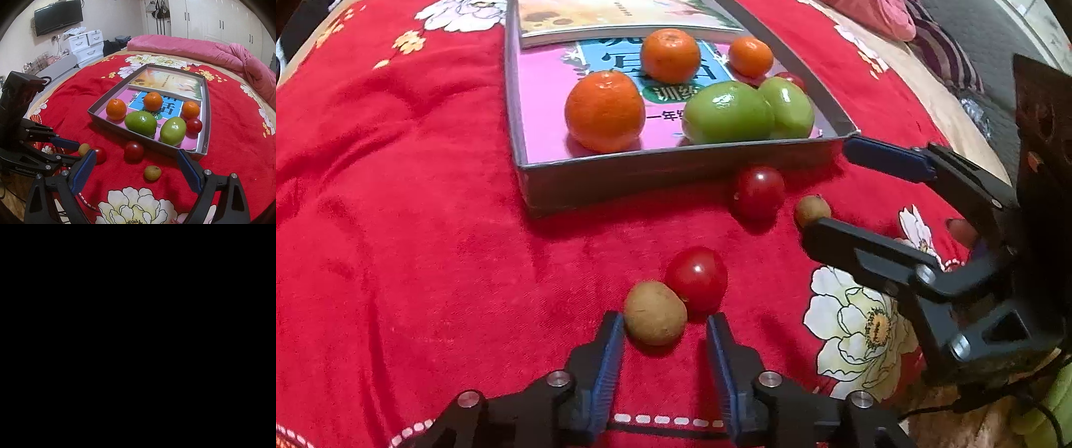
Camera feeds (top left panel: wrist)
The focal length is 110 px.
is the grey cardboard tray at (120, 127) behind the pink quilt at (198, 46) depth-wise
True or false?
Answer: false
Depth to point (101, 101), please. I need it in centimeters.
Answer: 22.9 centimeters
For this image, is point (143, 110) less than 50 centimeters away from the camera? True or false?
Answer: true
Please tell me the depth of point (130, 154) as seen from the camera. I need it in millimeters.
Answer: 150 millimeters
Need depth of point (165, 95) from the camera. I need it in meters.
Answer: 0.259 meters
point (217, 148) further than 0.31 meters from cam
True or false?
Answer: false
